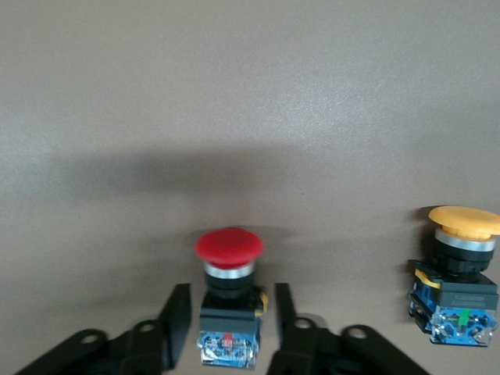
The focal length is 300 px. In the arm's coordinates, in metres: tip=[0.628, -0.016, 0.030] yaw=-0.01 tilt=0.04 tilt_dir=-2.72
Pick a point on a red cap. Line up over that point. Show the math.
Red cap: at (230, 248)
Going straight down, the gripper lands at: (232, 297)
Gap right in the picture ≈ 0.000 m
Gap up in the picture ≈ 0.028 m
Picture right, in the arm's axes = (cos(yaw), sin(yaw)) = (cos(-0.01), sin(-0.01)) = (1.000, -0.010)
Picture up, in the arm's axes = (-sin(yaw), cos(yaw)) = (0.010, 1.000)
Move = gap right * picture right + gap up * picture up = 0.000 * (1.000, -0.010) + 0.028 * (0.010, 1.000) = (0.000, 0.028) m
New position = tip + move = (0.628, -0.016) + (0.000, 0.028) = (0.628, 0.012) m
Distance to move = sqrt(0.000^2 + 0.028^2) = 0.028 m
Lined up to begin with (within 0.02 m)? 0.028 >= 0.02, so no
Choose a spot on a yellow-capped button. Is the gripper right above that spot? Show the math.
Yellow-capped button: at (469, 223)
Going straight down, the gripper lands at: (232, 297)
Gap right in the picture ≈ 0.128 m
Gap up in the picture ≈ 0.040 m
Picture right, in the arm's axes = (cos(yaw), sin(yaw)) = (cos(-0.01), sin(-0.01)) = (1.000, -0.010)
Picture up, in the arm's axes = (-sin(yaw), cos(yaw)) = (0.010, 1.000)
Move = gap right * picture right + gap up * picture up = 0.128 * (1.000, -0.010) + 0.040 * (0.010, 1.000) = (0.128, 0.039) m
New position = tip + move = (0.628, -0.016) + (0.128, 0.039) = (0.756, 0.023) m
Distance to move = sqrt(0.128^2 + 0.039^2) = 0.134 m
Lined up (within 0.02 m)? 0.134 >= 0.02, so no
